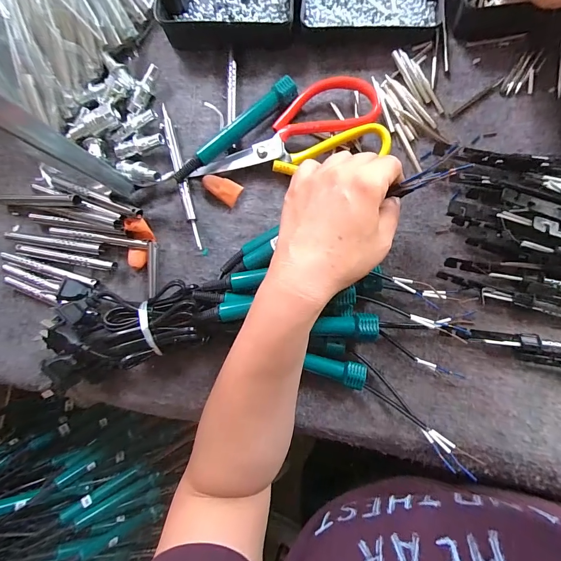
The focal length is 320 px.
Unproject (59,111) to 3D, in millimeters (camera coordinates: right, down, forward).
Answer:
(-226, -173, 332)

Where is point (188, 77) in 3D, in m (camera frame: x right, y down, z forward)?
(-0.097, -0.215, 0.345)

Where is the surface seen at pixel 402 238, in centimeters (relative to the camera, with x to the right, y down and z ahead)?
(12.0, -4.2, 32.2)

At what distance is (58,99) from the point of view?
1.077 feet

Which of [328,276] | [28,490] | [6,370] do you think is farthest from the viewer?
[28,490]

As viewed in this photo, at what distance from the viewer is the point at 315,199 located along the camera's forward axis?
9.21 inches

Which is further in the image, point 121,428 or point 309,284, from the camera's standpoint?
point 121,428

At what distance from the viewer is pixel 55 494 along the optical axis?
42.5cm

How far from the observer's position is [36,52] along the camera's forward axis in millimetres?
311

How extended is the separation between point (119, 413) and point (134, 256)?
0.303m

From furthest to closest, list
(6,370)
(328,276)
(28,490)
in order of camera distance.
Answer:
1. (28,490)
2. (6,370)
3. (328,276)

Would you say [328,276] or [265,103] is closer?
[328,276]

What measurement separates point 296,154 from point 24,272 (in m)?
0.311

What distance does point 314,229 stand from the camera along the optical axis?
0.753 ft

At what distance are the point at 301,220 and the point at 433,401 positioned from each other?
222 millimetres

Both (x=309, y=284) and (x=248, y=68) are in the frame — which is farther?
(x=248, y=68)

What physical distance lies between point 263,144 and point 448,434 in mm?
334

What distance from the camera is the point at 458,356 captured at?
0.312 m

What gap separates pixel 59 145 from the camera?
24.0 centimetres

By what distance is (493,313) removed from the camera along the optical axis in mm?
311

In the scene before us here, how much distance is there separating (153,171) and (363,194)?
0.735ft

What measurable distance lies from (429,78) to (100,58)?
336 mm

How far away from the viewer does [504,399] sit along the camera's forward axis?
307 millimetres
